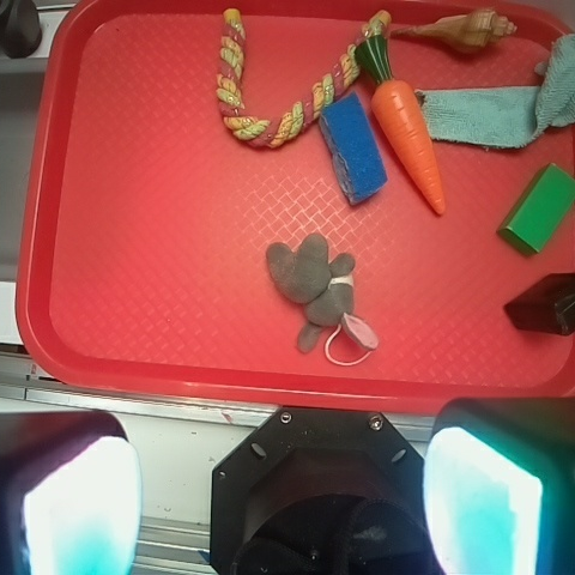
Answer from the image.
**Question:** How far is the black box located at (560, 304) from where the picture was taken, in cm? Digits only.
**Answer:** 22.5

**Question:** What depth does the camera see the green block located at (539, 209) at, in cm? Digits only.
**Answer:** 26.1

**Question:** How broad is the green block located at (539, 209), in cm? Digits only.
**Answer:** 3.2

